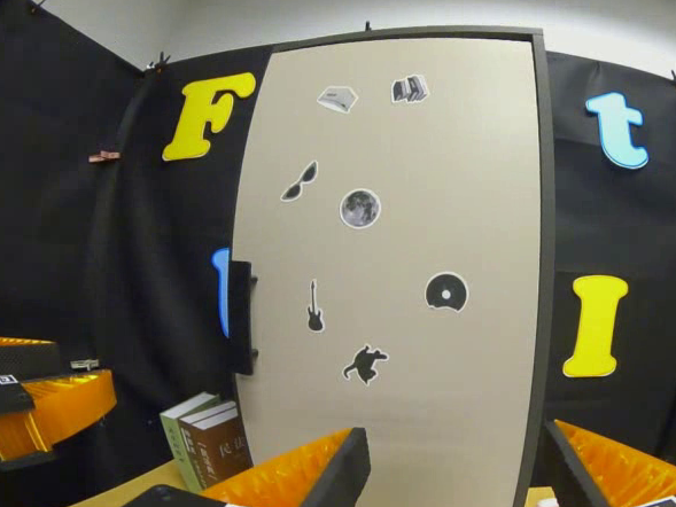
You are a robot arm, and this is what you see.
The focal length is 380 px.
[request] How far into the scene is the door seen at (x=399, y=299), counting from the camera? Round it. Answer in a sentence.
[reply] From the lens, the door seen at (x=399, y=299) is about 36 cm away.
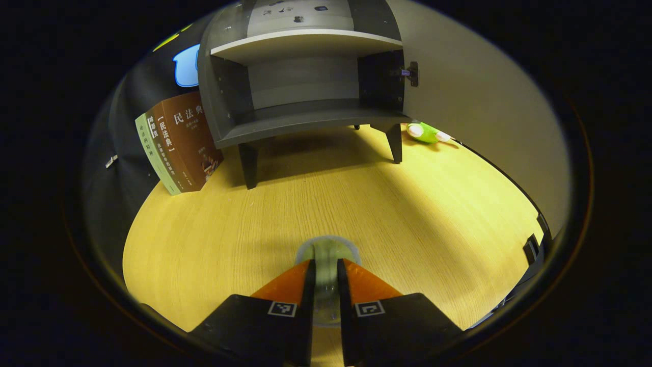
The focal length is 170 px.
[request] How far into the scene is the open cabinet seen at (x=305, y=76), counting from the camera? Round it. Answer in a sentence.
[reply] From the lens, the open cabinet seen at (x=305, y=76) is about 40 cm away.
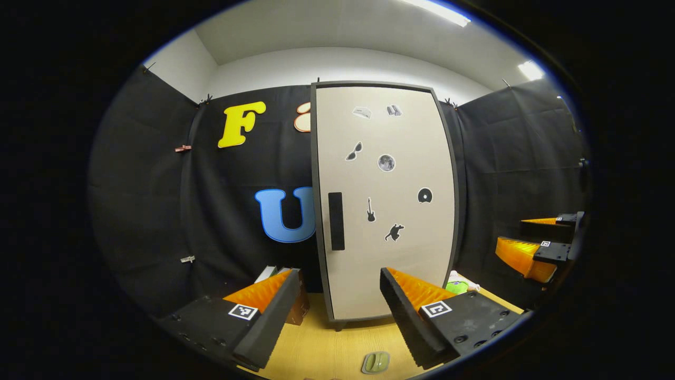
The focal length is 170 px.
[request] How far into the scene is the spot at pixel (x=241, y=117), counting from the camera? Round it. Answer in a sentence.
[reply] From the lens, the spot at pixel (x=241, y=117) is about 76 cm away.
